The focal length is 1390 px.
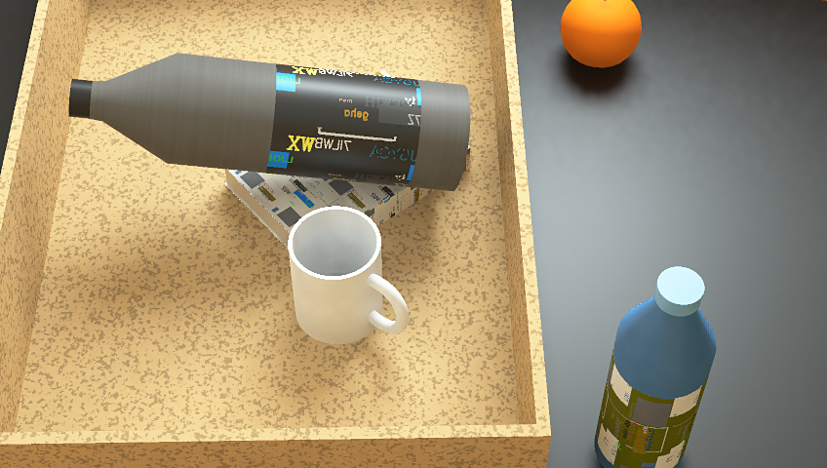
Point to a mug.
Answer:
(344, 296)

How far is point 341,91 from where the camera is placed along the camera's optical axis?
108.6 cm

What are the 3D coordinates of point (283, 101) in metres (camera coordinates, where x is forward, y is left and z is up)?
(1.071, 0.101, 0.102)

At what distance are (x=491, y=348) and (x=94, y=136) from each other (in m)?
0.412

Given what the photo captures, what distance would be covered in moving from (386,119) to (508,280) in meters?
0.167

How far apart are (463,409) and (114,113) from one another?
353 millimetres

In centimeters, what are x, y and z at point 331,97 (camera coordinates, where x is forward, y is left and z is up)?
(108.1, 6.4, 10.6)

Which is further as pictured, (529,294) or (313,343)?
(313,343)

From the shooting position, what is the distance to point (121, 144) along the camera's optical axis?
1.227 m

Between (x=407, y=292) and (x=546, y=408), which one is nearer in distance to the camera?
(x=546, y=408)

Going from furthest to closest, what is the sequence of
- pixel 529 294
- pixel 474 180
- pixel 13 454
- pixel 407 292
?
pixel 474 180 → pixel 407 292 → pixel 529 294 → pixel 13 454

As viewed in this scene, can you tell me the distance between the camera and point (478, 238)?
116.4cm

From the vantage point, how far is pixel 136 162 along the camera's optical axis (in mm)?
1215

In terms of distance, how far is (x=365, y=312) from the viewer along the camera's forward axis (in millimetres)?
1077

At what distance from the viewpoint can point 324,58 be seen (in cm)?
129.4

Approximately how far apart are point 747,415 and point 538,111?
34.9 cm

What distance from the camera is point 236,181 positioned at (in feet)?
3.861

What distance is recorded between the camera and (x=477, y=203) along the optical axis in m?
1.187
